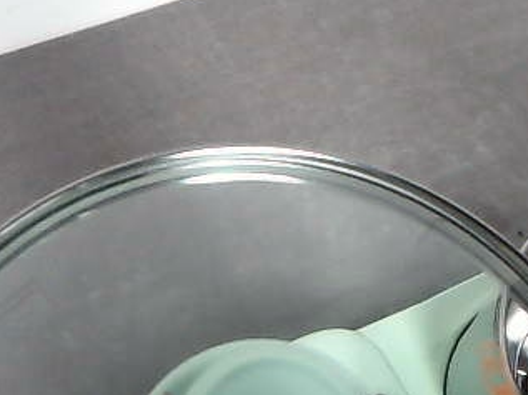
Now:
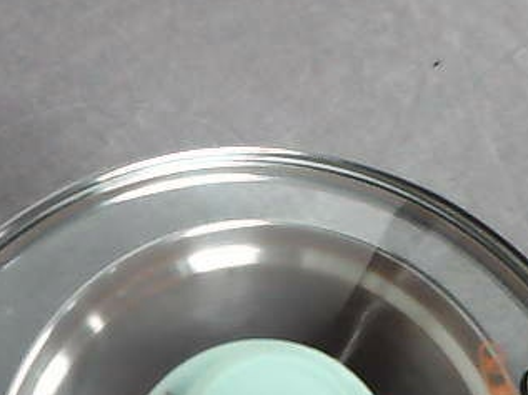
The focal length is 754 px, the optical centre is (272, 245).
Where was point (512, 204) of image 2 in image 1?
out of view
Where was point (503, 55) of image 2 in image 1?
out of view
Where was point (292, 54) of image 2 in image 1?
out of view
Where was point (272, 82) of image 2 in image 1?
out of view
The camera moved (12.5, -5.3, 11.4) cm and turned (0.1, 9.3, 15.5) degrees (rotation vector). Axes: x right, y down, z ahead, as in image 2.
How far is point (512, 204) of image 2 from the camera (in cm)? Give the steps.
Match in image 1: out of view, so can't triangulate
Depth by eye ≈ 43.9 cm
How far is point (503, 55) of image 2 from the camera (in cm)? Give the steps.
Match in image 1: out of view, so can't triangulate
Depth by eye ≈ 49.7 cm
